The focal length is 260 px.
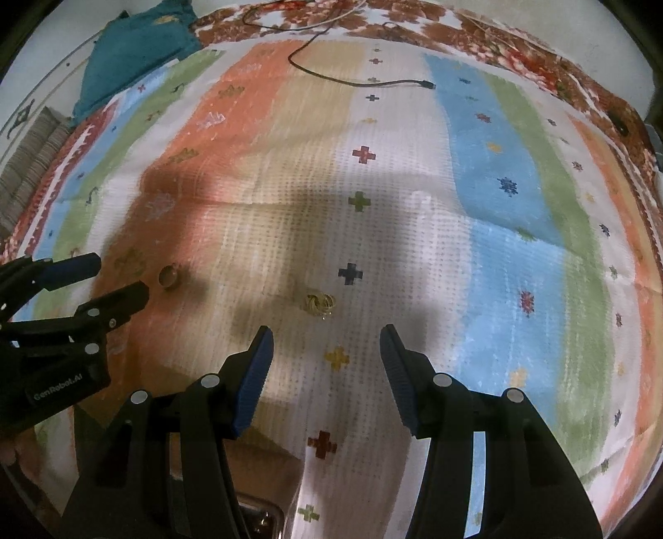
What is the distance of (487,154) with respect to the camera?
0.208m

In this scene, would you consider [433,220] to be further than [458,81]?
No

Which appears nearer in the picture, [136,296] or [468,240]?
[136,296]

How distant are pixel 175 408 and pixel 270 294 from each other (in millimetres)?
110

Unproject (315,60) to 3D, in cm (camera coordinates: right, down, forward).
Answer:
(-2.3, -31.6, 28.6)

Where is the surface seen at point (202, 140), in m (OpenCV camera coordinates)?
(-0.142, -0.144, 0.229)

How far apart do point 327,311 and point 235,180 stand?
0.139m

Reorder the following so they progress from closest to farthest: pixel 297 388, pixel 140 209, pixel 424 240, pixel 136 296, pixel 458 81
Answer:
pixel 136 296 < pixel 297 388 < pixel 424 240 < pixel 140 209 < pixel 458 81

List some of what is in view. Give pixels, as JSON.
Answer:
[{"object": "jewelry box", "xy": [258, 518]}]

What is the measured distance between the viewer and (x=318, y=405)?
0.141 metres

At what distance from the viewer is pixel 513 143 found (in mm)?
218

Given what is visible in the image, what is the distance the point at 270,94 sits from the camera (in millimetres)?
254

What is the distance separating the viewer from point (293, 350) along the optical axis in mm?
155

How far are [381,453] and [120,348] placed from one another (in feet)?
0.682

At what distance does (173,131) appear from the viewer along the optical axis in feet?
0.790

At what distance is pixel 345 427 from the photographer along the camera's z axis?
134mm

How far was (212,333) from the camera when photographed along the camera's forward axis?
159 millimetres

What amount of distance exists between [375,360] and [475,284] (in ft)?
0.285
